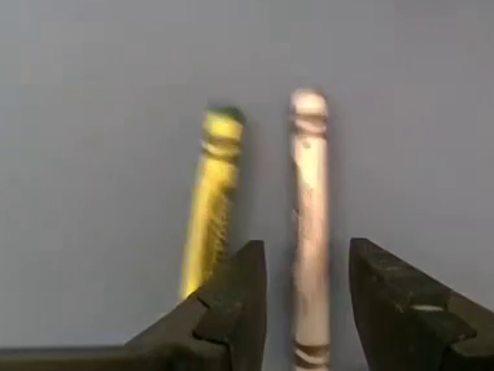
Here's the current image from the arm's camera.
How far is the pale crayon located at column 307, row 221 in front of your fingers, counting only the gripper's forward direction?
0.5 centimetres.
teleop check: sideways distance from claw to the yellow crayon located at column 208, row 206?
Left by 2.6 centimetres.
